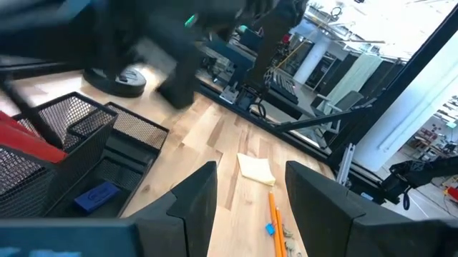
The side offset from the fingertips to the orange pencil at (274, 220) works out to 2.5 inches right.
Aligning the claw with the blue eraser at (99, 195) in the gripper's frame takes 6.3 inches left and 4.0 inches down.
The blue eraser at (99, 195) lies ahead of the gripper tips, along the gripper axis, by 4.9 inches.
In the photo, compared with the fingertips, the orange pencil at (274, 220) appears lower.
